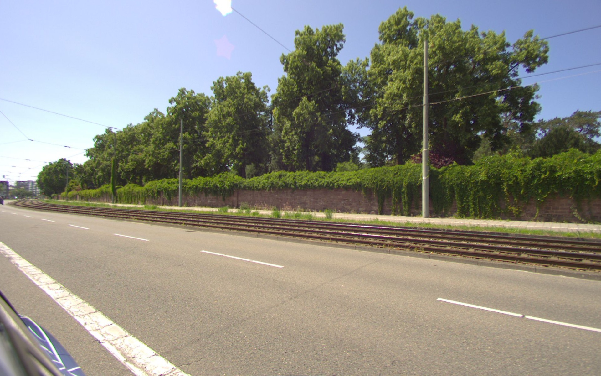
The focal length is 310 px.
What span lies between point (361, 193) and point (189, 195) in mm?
22212

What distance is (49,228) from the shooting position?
49.3ft

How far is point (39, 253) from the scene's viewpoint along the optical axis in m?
8.04

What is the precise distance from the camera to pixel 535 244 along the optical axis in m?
9.59

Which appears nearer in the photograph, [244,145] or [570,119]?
[244,145]

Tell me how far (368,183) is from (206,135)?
22.2 meters

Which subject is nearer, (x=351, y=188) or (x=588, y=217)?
(x=588, y=217)

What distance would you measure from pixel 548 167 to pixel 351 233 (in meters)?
10.6

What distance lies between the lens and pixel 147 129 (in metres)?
48.9

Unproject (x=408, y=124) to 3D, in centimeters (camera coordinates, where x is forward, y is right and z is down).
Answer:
(2507, 904, -488)

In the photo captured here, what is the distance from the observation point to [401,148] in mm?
29487

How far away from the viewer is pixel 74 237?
37.3 ft

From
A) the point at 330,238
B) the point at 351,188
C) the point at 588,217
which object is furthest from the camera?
the point at 351,188

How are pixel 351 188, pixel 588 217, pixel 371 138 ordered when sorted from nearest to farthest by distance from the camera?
pixel 588 217
pixel 351 188
pixel 371 138

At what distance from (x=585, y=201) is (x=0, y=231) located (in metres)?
26.2

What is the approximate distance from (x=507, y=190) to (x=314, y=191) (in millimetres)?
12772

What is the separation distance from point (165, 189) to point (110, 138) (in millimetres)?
40441

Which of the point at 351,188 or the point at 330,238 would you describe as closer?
the point at 330,238

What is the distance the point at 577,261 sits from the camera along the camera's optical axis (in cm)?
765

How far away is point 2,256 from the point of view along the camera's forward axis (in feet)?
25.1

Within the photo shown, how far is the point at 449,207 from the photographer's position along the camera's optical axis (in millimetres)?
18360

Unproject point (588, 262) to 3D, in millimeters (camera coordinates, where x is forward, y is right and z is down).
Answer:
(7460, 6993, 1758)

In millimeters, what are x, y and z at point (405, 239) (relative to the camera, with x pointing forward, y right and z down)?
(10599, 3707, 1727)
